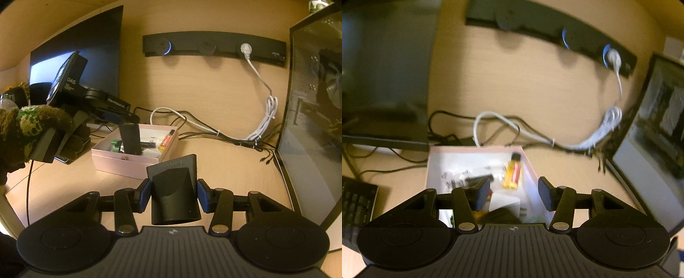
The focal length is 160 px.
Prompt: Distance of the point at x=597, y=133 from camera < 100 cm? True or false?
Response: True.

Prompt: Camera-to-point at x=544, y=112 range? Tell me briefly.
Response: The depth is 42.7 cm.

Prompt: Can you tell how far the pink box @ x=478, y=149 is from the camera? Tell me briefly.
Response: Estimated at 32.2 cm.

